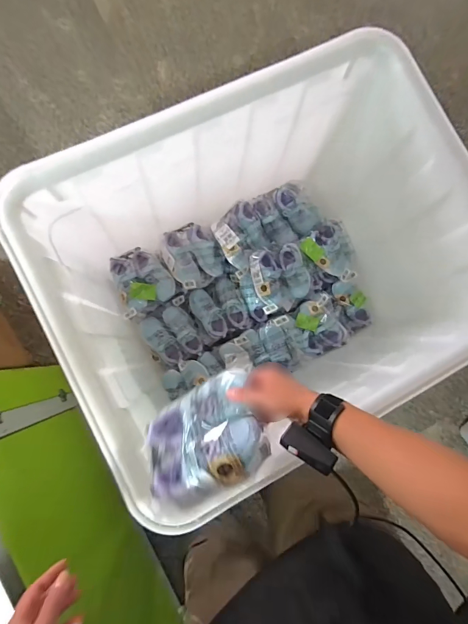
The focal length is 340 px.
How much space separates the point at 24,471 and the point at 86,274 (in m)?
0.546

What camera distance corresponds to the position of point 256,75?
0.718 meters

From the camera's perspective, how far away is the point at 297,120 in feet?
2.967

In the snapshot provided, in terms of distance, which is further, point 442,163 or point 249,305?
point 249,305

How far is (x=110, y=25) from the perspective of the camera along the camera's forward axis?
4.733ft

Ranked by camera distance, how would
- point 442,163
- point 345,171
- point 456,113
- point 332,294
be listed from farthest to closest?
point 456,113
point 332,294
point 345,171
point 442,163

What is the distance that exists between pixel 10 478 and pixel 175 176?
79.7 centimetres

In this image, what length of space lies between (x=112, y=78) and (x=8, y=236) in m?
1.119

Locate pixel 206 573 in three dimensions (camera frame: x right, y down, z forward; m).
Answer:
(-0.051, 0.491, 0.641)

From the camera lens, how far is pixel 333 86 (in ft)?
2.753

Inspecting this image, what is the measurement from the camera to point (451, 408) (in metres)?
1.382

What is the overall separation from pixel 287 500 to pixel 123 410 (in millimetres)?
367

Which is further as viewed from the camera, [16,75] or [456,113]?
[456,113]

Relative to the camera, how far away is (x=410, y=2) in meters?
1.595

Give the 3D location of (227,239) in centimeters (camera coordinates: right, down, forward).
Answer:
(-2.1, -24.0, 112.7)

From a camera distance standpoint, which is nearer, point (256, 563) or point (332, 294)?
point (256, 563)

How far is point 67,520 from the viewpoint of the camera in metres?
0.824

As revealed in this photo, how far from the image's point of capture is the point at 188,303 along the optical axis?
1.208 metres

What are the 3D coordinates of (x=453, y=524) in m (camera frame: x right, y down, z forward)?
(0.215, 0.209, 0.336)

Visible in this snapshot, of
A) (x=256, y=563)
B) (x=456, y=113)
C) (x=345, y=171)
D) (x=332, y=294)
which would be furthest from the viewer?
(x=456, y=113)

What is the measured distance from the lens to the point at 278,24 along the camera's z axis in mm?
1492

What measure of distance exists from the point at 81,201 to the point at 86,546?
0.822 metres

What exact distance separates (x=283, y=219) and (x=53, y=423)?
91.4 cm
